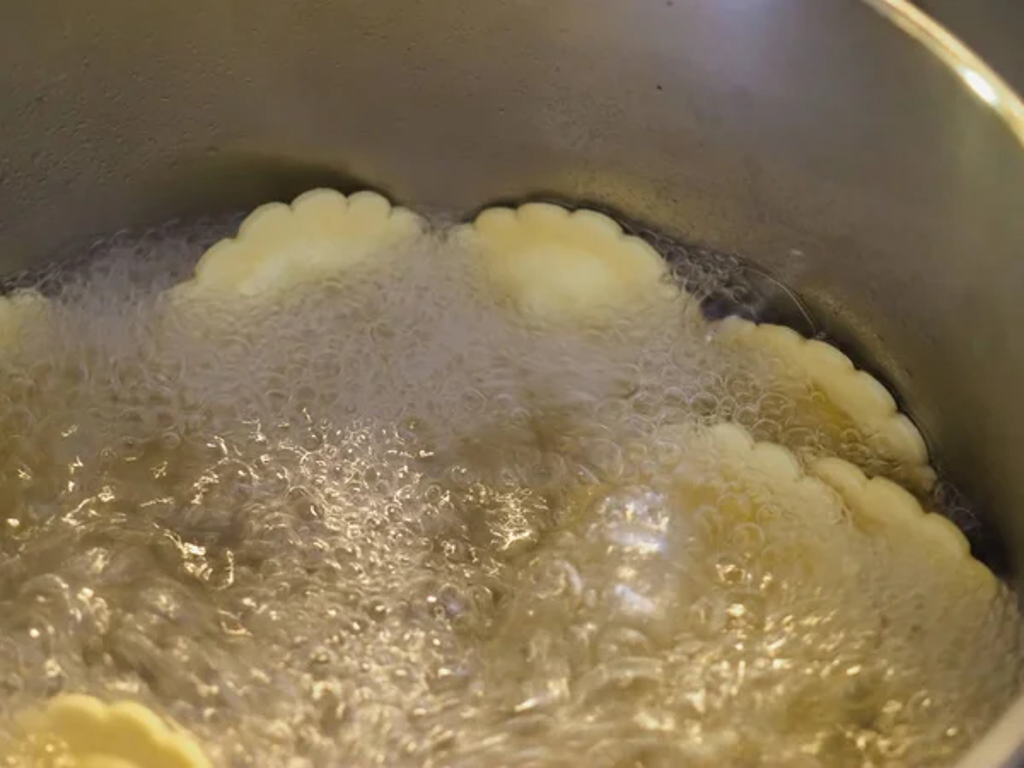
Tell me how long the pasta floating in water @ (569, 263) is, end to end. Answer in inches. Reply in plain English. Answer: Probably 2.5 in.
